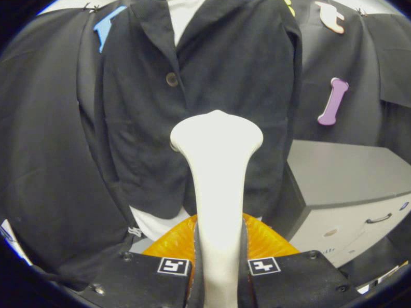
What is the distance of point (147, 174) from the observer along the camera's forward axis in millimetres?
320

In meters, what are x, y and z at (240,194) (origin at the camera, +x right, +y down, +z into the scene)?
(0.026, 0.036, 0.121)

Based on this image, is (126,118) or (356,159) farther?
(356,159)

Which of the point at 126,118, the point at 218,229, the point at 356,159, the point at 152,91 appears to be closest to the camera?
the point at 218,229

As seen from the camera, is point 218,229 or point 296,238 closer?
point 218,229

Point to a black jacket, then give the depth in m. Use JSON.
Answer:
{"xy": [208, 95], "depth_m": 0.260}

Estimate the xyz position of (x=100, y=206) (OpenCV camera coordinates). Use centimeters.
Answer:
(-77.5, 43.5, 97.8)

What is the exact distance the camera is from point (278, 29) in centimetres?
19.8

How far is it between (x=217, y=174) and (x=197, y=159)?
0.067 ft

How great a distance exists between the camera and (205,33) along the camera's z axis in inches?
8.11

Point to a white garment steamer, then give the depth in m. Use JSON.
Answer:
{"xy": [218, 167], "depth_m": 0.122}

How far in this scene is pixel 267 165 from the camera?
29.5 cm

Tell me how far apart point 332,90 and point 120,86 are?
90.5 cm

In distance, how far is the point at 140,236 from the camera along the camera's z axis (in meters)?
1.242

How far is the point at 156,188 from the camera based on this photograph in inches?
12.83

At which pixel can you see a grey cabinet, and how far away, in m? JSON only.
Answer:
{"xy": [348, 188], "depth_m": 0.232}

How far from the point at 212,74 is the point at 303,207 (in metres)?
0.302

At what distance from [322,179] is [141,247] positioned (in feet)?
4.799

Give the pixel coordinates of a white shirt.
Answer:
[183,17]

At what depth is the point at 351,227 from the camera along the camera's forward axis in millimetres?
240

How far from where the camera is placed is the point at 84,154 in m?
0.820
